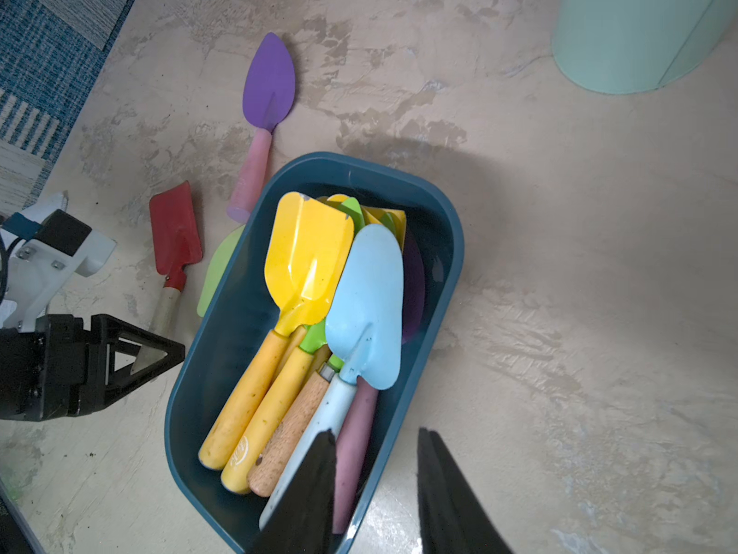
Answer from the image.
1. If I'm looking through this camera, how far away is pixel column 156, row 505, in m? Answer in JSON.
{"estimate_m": 0.309}
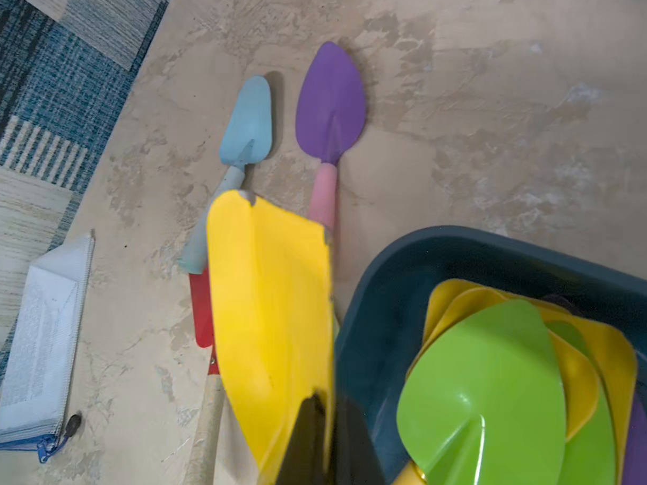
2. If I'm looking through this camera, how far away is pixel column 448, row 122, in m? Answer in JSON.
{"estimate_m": 0.267}
